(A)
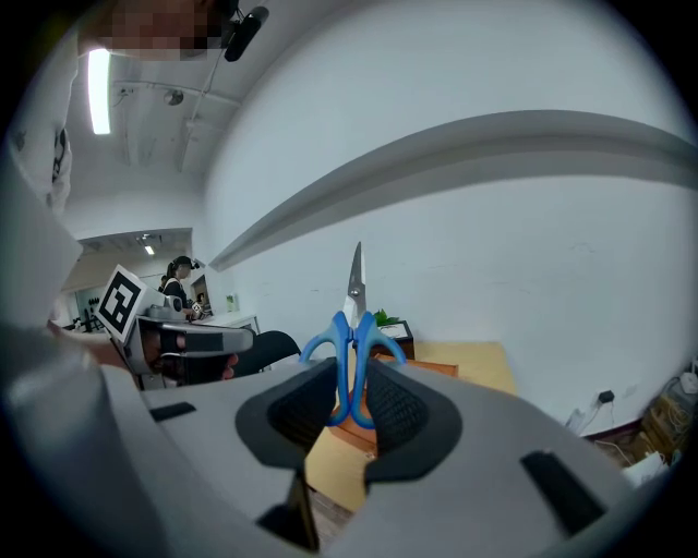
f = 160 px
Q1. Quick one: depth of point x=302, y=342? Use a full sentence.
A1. In this image, the depth of point x=302, y=342 is roughly 1215 mm.

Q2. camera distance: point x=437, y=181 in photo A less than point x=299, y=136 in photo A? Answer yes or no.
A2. Yes

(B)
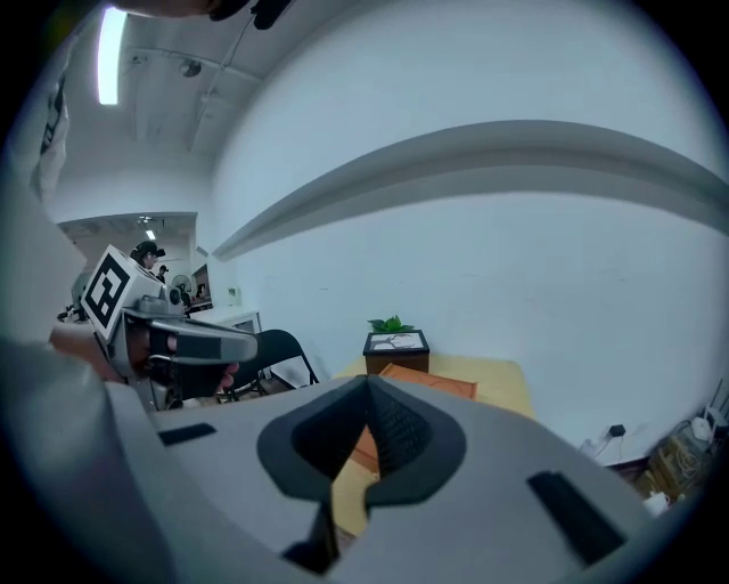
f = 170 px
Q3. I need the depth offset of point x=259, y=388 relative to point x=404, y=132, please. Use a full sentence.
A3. The depth of point x=259, y=388 exceeds that of point x=404, y=132 by 714 mm.

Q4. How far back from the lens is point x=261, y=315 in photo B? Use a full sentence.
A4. The camera depth at point x=261, y=315 in photo B is 1593 mm.

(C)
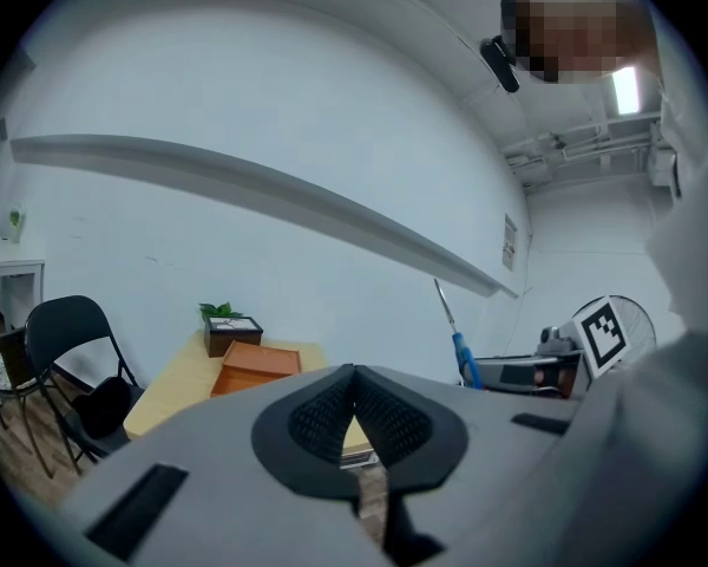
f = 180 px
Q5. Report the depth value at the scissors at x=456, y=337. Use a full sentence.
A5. From where the picture was taken, the scissors at x=456, y=337 are about 193 mm away.

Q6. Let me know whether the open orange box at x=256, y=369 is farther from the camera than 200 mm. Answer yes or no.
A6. Yes

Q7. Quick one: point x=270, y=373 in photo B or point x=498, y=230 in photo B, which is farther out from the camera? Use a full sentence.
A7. Of point x=498, y=230 in photo B and point x=270, y=373 in photo B, the one with the larger depth is point x=270, y=373 in photo B.

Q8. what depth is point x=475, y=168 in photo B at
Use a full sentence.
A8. The distance between the lens and point x=475, y=168 in photo B is 461 mm.

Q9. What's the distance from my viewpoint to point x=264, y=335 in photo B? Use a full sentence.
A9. The camera is separated from point x=264, y=335 in photo B by 876 mm.

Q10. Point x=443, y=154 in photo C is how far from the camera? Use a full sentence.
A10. From where the picture was taken, point x=443, y=154 in photo C is about 1047 mm away.

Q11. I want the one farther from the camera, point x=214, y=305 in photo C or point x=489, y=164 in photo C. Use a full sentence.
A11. Out of point x=214, y=305 in photo C and point x=489, y=164 in photo C, the one further from the camera is point x=489, y=164 in photo C.

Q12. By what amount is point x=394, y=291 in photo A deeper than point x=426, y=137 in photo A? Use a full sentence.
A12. The distance from the camera to point x=394, y=291 in photo A exceeds that to point x=426, y=137 in photo A by 298 mm.

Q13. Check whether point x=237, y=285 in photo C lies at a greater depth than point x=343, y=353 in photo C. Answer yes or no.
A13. No

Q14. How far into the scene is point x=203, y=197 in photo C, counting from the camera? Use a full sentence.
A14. From the lens, point x=203, y=197 in photo C is about 642 mm away.

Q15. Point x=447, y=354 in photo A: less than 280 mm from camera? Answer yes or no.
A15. No

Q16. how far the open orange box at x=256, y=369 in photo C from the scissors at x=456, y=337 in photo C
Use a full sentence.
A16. A straight line from the open orange box at x=256, y=369 in photo C to the scissors at x=456, y=337 in photo C would be 545 mm long.

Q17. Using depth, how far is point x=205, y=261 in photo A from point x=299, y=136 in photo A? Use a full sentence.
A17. distance from point x=205, y=261 in photo A to point x=299, y=136 in photo A is roughly 2918 mm

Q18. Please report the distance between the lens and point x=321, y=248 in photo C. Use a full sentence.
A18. Measured from the camera, point x=321, y=248 in photo C is 906 mm away.

